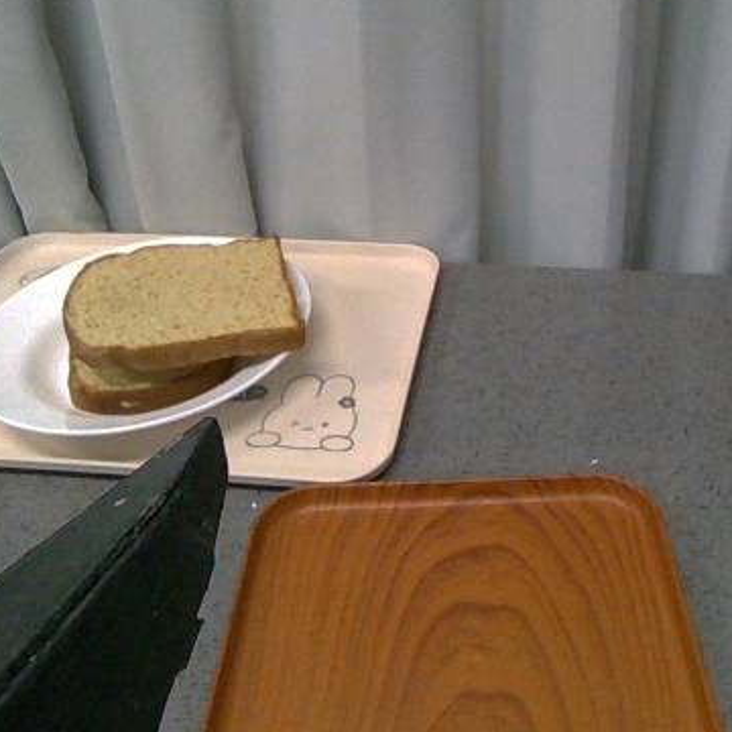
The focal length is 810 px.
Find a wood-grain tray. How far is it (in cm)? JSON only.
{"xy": [513, 602], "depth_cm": 40.0}
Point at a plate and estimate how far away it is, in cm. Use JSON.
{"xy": [17, 352], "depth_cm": 57.2}
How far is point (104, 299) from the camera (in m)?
0.498
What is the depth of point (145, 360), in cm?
47.5
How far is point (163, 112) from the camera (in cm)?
61.6
